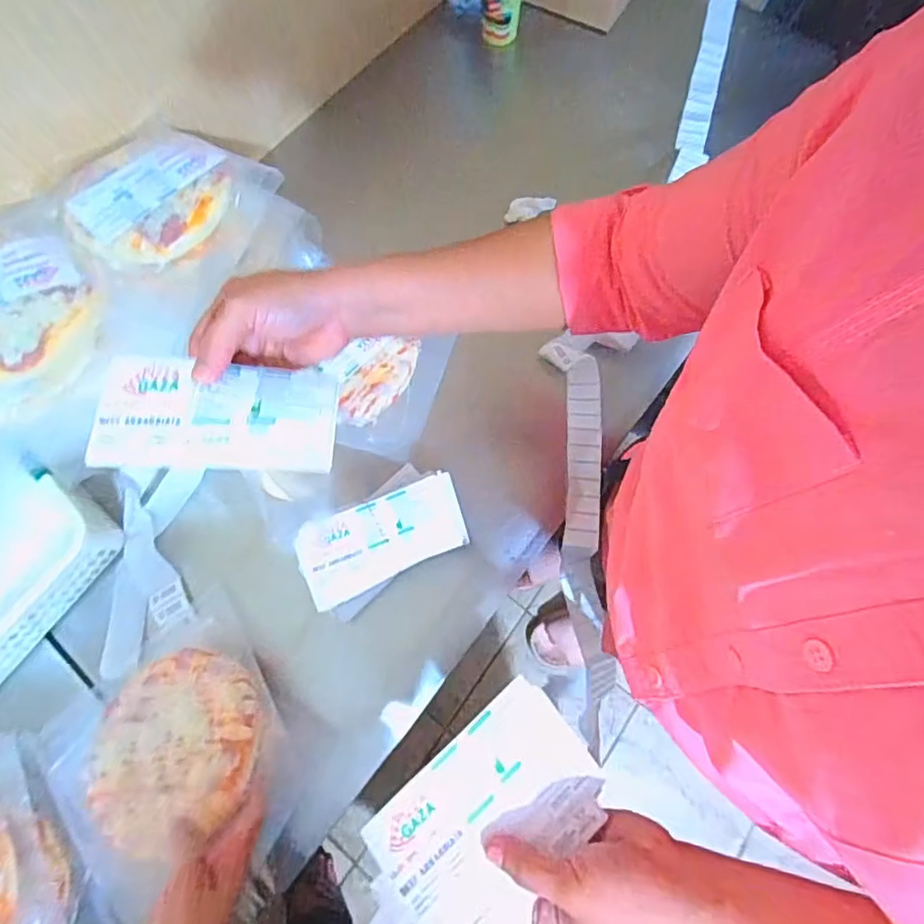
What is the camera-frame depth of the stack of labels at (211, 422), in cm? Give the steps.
Edges: (95, 411), (337, 416)
True size across the line of sight ~ 14.8 cm
Size in pixels = sqrt((337 - 95)**2 + (416 - 411)**2) = 242 px
Focal length ~ 530 px
Distance = focal length * true size / size in pixels = 530 * 14.8 / 242 = 32.4 cm
